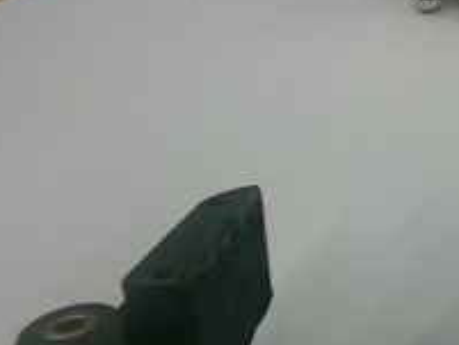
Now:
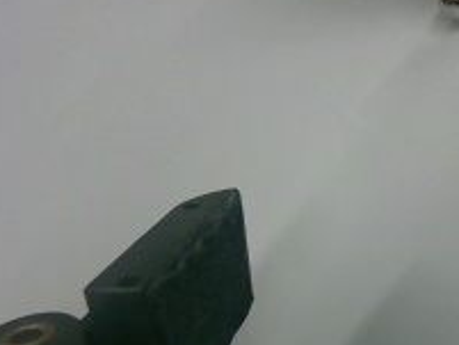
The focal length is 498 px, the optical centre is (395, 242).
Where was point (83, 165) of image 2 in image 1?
[181, 142]
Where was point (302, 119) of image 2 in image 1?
[372, 113]
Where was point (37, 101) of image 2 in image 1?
[144, 90]
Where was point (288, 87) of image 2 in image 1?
[361, 87]
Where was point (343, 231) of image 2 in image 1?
[405, 205]
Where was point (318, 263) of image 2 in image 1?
[383, 229]
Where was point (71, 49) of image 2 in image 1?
[174, 50]
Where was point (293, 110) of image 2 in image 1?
[365, 106]
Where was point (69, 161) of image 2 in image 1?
[170, 138]
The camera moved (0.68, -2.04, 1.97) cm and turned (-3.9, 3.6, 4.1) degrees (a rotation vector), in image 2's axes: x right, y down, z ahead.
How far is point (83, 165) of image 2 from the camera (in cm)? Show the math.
In image 1: (181, 142)
Lens distortion: small
Without the rotation = (181, 142) rotated by (3.9, -3.6, -4.1) degrees = (131, 120)
Disparity in x = 131 − 83 = 48 px
Pixels from centre = 131 − 395 = -264 px
Depth = (focal length × move right − pixels from centre × move ahead) ÷ disparity = (498 × 0.68 − (-264) × 1.97) ÷ 48 = (338.64 − (-520.08)) ÷ 48 = 858.72 ÷ 48 = 17.9 cm
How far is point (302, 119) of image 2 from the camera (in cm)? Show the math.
In image 1: (372, 113)
Lens distortion: small
Without the rotation = (372, 113) rotated by (3.9, -3.6, -4.1) degrees = (329, 78)
Disparity in y = 78 − 119 = -41 px
Pixels from centre = 78 − 242 = -164 px
Depth = (focal length × move down − pixels from centre × move ahead) ÷ disparity = (498 × (-2.04) − (-164) × 1.97) ÷ (-41) = (-1015.92 − (-323.08)) ÷ (-41) = -692.84 ÷ (-41) = 16.9 cm
